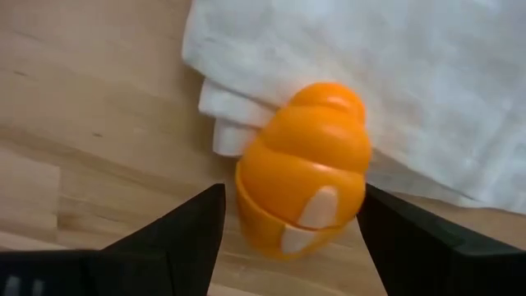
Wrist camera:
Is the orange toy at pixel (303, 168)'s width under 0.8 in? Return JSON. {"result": false}
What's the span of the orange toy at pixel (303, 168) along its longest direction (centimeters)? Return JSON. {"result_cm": 6.1}
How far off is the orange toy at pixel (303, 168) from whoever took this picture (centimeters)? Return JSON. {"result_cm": 7.7}
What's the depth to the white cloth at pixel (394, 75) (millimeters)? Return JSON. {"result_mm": 93}
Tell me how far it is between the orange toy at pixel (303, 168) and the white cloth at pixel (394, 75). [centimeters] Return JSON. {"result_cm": 4.9}
